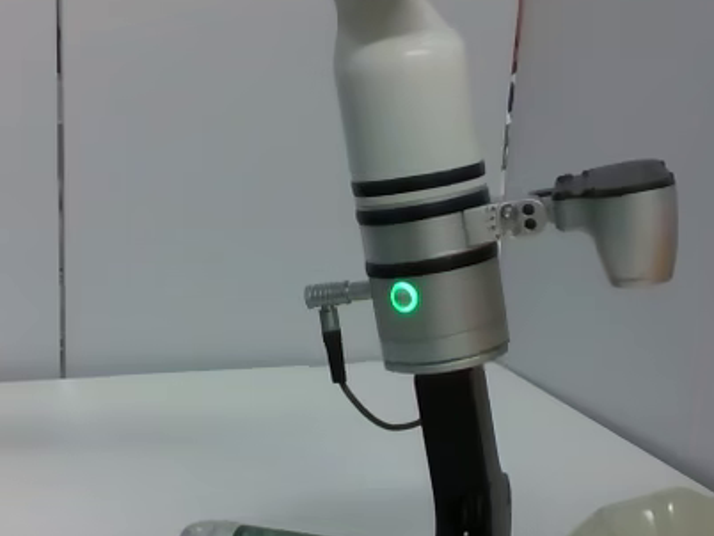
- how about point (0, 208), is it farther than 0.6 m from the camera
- yep
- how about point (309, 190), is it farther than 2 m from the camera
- nope
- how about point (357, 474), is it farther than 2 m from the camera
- nope
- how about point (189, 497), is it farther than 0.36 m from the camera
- yep
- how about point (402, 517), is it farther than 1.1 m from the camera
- nope
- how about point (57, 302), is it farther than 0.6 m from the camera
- yep
